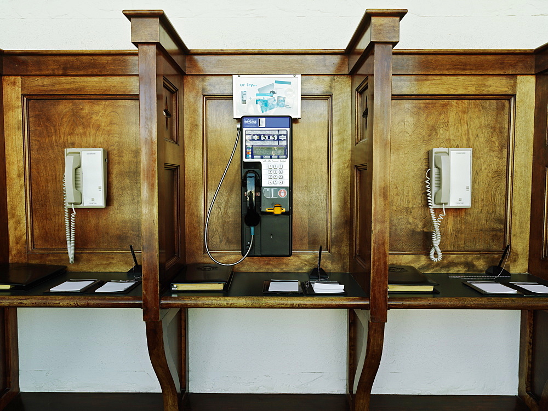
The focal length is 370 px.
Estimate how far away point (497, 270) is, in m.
1.97
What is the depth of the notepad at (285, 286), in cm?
175.2
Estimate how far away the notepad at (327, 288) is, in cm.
169.0
